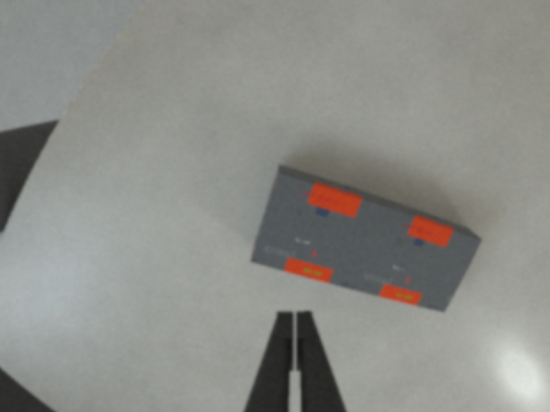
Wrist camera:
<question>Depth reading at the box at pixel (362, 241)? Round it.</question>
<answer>9 in</answer>
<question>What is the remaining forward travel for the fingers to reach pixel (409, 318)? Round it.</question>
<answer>4 in</answer>
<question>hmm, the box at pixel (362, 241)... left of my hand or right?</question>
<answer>right</answer>
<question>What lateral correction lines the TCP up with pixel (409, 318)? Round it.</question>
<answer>right 4 in</answer>
